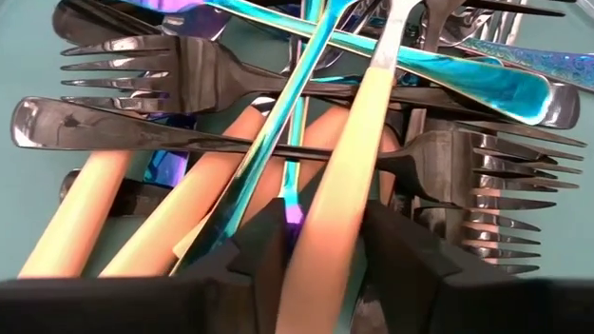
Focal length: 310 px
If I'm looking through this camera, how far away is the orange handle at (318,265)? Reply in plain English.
Approximately 3.4 in.
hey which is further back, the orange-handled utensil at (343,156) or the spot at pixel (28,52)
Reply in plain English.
The spot at pixel (28,52) lies farther out.
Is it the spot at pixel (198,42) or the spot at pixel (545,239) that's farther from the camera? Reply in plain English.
It would be the spot at pixel (545,239).
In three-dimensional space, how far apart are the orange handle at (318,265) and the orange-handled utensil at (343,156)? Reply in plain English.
approx 1.3 in
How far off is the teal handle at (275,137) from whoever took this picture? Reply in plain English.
The teal handle at (275,137) sits about 4.2 in away.
